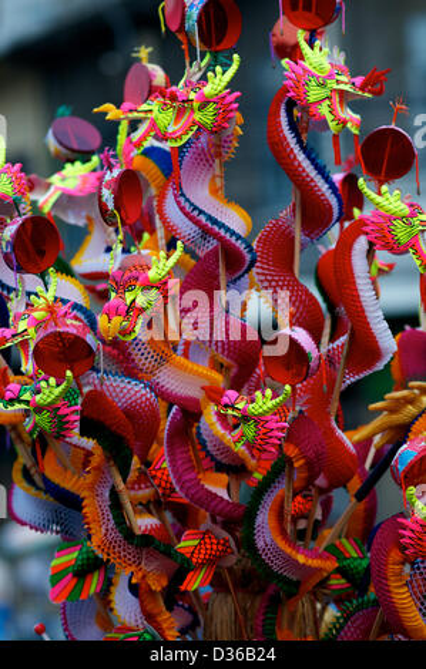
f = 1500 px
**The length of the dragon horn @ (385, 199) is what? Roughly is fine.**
5 cm

